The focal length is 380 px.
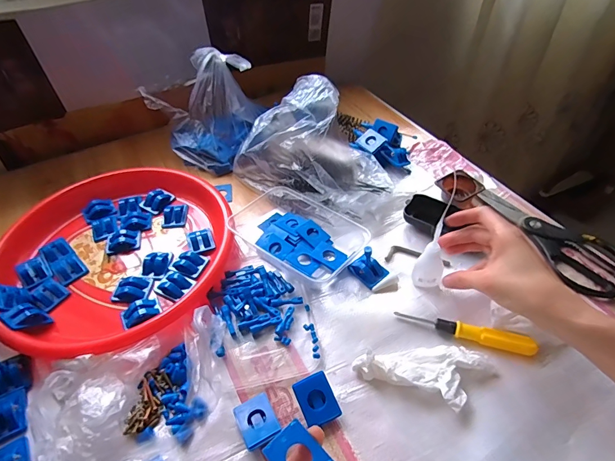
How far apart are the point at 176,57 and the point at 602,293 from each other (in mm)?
779

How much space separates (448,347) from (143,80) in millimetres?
706

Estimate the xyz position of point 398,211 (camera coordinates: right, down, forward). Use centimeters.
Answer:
(12.9, -2.7, 53.9)

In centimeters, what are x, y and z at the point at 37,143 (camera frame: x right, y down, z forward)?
(-49.0, -15.9, 69.2)

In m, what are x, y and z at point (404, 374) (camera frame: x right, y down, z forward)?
(0.095, 0.141, 0.372)

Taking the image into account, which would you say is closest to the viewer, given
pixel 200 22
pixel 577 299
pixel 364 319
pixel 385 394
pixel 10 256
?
pixel 577 299

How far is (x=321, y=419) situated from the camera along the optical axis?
1.170 ft

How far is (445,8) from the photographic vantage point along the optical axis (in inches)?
39.69

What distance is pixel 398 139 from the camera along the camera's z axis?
0.677 m

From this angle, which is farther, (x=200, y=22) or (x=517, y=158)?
(x=517, y=158)

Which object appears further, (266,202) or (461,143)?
(461,143)

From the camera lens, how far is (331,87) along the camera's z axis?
53.1 cm

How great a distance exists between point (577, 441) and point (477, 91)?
1.005 meters

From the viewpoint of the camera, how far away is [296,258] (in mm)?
492

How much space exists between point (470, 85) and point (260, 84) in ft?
2.138

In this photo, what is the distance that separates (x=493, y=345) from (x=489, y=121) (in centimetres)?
94.3

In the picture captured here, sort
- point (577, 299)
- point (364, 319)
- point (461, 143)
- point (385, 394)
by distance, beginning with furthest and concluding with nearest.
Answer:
point (461, 143)
point (364, 319)
point (385, 394)
point (577, 299)

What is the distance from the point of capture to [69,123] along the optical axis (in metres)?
0.694

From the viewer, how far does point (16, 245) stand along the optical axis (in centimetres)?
51.2

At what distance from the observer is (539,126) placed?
4.351 feet

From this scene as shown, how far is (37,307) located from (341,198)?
39.6cm

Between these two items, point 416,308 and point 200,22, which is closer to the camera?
point 416,308

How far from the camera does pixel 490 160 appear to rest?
1252 millimetres
